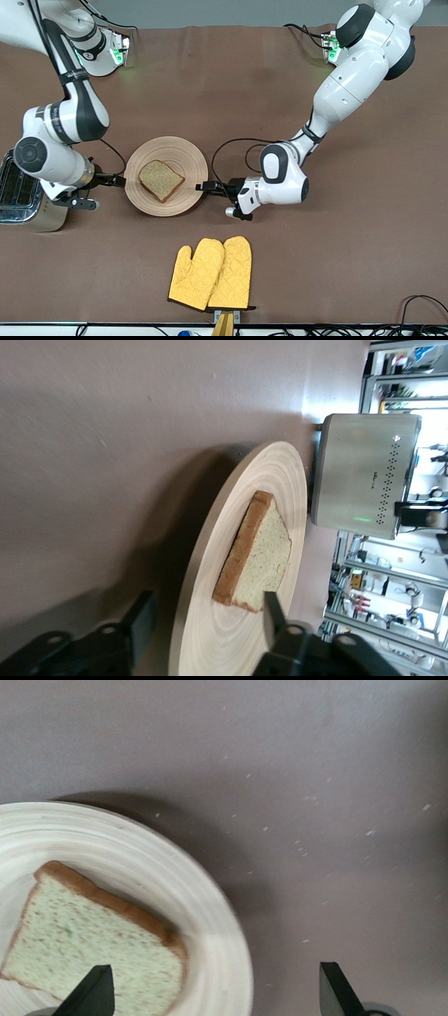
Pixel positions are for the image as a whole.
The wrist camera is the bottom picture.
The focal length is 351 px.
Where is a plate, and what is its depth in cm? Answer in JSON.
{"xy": [211, 921], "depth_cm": 26.5}
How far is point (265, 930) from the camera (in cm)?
30.4
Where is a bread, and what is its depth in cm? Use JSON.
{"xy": [93, 958], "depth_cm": 28.1}
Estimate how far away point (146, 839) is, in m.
0.245
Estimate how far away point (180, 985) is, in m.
0.283
